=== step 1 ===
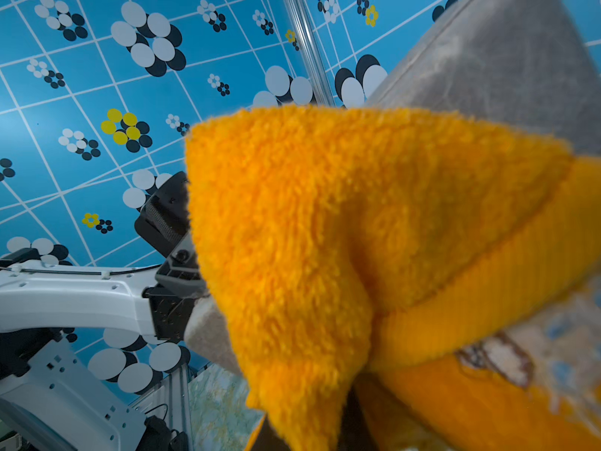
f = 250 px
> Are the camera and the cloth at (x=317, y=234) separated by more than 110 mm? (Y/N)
N.
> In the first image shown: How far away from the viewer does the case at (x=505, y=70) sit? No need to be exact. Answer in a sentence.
The distance between the camera and the case at (x=505, y=70) comes out to 59 mm.
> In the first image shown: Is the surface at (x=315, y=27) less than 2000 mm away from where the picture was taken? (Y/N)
Y.
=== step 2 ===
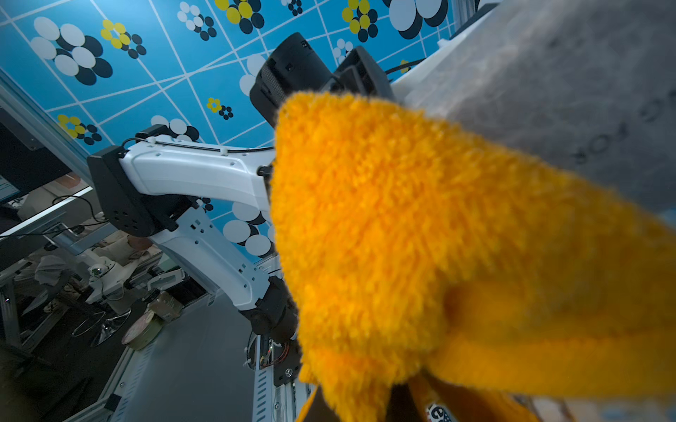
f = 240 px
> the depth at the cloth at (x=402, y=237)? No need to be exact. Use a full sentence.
Looking through the camera, the cloth at (x=402, y=237) is about 47 mm away.
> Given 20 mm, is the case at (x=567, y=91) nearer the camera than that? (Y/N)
N.
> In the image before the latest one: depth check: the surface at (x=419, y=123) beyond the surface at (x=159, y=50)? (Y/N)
N.
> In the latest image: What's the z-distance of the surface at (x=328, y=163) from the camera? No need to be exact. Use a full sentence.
Relative to the camera, the surface at (x=328, y=163) sits at a depth of 50 mm.
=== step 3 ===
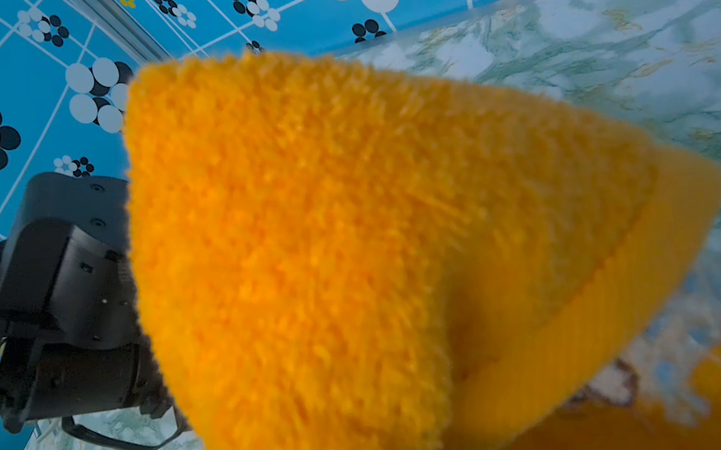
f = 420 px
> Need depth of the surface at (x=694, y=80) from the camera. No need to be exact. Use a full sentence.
From where the picture was taken, the surface at (x=694, y=80) is about 351 mm away.
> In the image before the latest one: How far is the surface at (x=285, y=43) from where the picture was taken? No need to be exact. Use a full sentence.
The surface at (x=285, y=43) lies at roughly 191 mm from the camera.
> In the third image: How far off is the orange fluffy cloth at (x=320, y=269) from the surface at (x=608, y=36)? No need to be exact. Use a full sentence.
The distance from the surface at (x=608, y=36) to the orange fluffy cloth at (x=320, y=269) is 439 mm.
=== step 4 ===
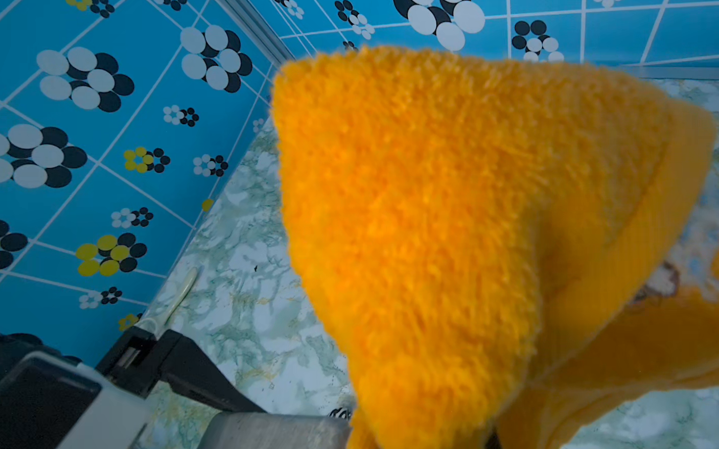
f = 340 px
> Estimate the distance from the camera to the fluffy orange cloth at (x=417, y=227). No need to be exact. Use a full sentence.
The fluffy orange cloth at (x=417, y=227) has a depth from the camera of 51 mm.
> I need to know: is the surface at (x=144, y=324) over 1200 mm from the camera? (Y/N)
N.
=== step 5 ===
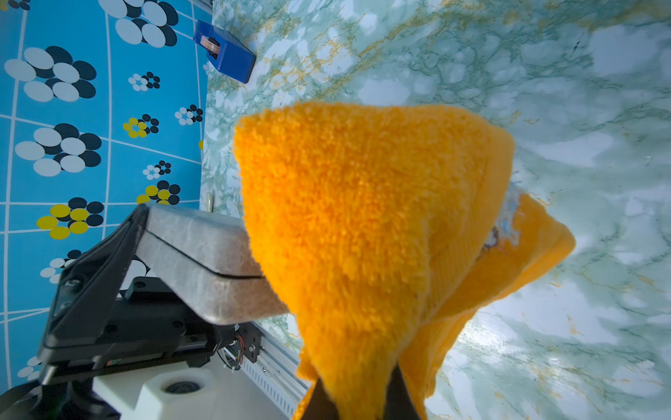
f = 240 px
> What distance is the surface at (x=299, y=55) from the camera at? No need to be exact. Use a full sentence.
The image puts the surface at (x=299, y=55) at a depth of 437 mm.
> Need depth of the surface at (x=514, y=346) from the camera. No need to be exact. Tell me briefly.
The depth of the surface at (x=514, y=346) is 261 mm.
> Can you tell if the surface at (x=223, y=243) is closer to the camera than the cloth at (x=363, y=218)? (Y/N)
N.
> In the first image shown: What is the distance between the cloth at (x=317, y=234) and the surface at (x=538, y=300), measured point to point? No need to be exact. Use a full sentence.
The actual distance between the cloth at (x=317, y=234) and the surface at (x=538, y=300) is close to 44 mm.
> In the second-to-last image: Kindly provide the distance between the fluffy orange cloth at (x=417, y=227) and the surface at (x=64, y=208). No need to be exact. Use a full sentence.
The fluffy orange cloth at (x=417, y=227) and the surface at (x=64, y=208) are 798 mm apart.
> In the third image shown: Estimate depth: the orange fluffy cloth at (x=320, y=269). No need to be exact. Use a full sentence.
From where the picture was taken, the orange fluffy cloth at (x=320, y=269) is about 50 mm away.
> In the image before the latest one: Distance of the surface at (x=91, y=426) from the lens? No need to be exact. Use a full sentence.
The distance from the camera to the surface at (x=91, y=426) is 153 mm.
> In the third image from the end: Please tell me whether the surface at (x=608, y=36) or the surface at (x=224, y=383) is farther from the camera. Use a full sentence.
Of the surface at (x=608, y=36) and the surface at (x=224, y=383), the one sitting further away is the surface at (x=608, y=36).
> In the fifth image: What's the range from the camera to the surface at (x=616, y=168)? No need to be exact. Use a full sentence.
From where the picture was taken, the surface at (x=616, y=168) is about 218 mm away.
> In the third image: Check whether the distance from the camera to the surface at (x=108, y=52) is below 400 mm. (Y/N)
N.
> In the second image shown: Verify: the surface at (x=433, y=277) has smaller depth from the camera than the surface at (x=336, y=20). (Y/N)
Y.
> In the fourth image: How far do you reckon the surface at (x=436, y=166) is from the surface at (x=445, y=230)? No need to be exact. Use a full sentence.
The 3D distance between the surface at (x=436, y=166) and the surface at (x=445, y=230) comes to 9 mm.
